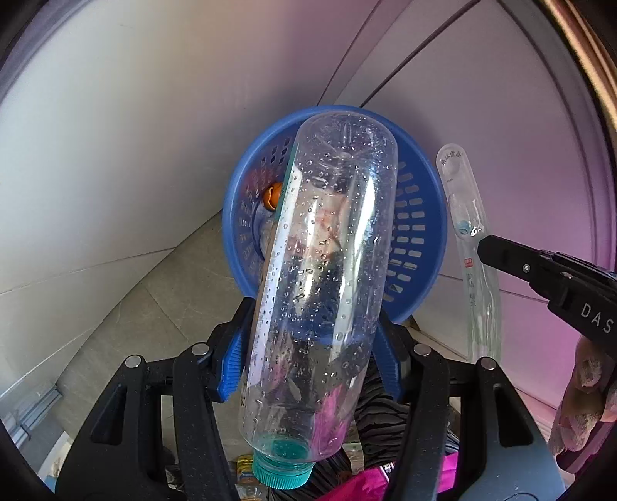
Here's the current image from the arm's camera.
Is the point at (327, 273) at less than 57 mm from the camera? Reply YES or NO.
NO

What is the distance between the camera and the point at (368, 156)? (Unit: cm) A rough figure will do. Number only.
9

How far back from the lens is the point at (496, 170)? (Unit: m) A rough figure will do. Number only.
0.18

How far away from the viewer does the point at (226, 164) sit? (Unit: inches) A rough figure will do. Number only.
13

